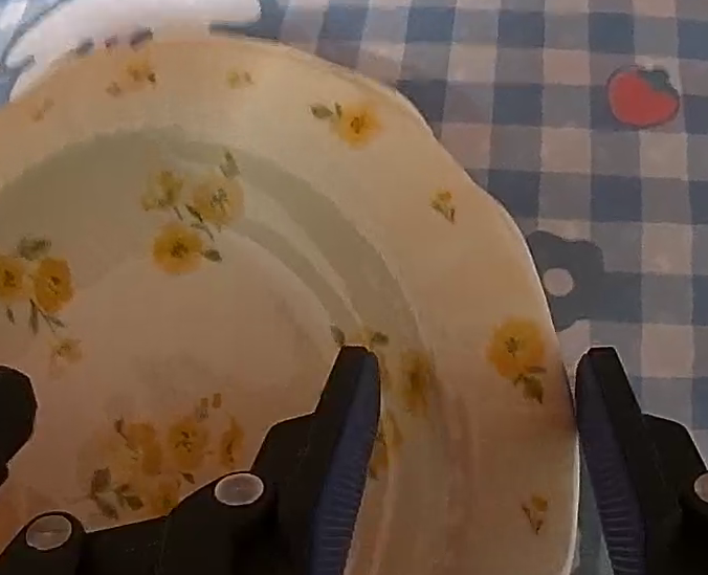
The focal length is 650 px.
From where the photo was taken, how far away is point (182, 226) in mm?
149

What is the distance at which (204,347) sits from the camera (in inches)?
5.85

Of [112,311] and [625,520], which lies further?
[112,311]

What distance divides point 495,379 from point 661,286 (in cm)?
6.9

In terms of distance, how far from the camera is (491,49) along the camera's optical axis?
7.41 inches

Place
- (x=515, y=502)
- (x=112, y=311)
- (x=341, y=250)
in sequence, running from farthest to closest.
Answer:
(x=112, y=311) → (x=341, y=250) → (x=515, y=502)

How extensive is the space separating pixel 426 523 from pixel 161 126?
101 mm

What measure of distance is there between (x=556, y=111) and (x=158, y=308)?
0.124 m

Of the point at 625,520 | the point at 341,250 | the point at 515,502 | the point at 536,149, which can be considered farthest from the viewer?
the point at 536,149

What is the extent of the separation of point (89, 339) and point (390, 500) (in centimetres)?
8.5

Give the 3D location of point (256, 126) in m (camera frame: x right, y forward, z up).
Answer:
(-0.022, 0.139, 0.035)

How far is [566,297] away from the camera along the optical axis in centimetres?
16.5

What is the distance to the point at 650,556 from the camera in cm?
6.9

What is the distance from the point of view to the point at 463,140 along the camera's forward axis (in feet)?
0.598

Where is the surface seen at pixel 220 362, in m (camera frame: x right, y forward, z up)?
(-0.031, 0.147, -0.018)

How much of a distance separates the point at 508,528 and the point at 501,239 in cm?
5.8

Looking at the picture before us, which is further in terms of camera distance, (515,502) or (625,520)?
(515,502)

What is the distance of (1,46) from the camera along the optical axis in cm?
23.8

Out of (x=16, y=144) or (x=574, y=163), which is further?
(x=574, y=163)

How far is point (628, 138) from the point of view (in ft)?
0.563

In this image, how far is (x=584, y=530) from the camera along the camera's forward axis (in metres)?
0.149

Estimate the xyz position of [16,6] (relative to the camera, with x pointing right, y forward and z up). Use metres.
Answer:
(-0.158, 0.243, 0.117)

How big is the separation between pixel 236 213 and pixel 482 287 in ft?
0.188
